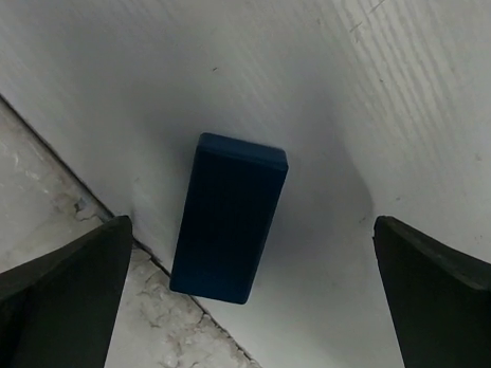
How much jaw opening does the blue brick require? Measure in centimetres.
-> 2.9 centimetres.
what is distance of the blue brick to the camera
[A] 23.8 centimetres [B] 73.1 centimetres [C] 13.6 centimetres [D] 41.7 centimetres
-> [C]
